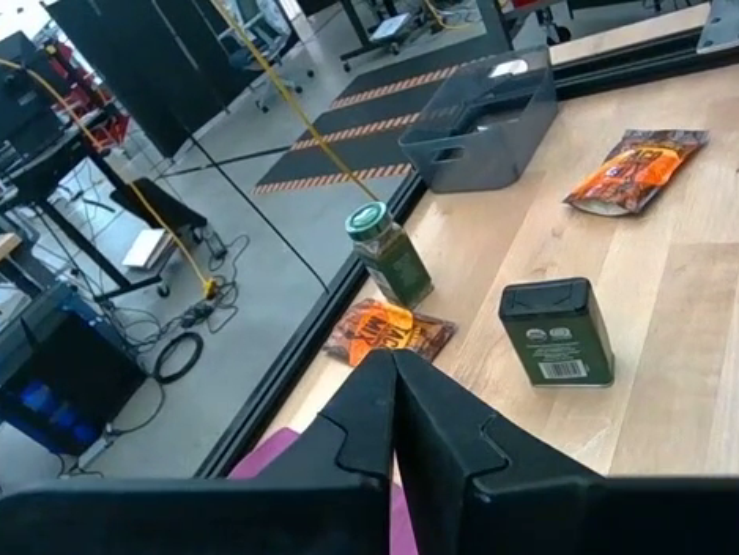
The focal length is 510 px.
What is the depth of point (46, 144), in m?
2.792
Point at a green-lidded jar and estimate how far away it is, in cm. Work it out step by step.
Pixel: (383, 245)
Endpoints: (360, 207), (417, 303)
Apparent size = √((417 − 360)² + (303 − 207)²) = 112 px
Real size ≈ 11.5 cm
Distance = focal length × real size / apparent size = 510 × 11.5 / 112 = 52.4 cm
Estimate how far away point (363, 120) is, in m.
3.576
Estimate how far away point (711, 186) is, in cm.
44.4
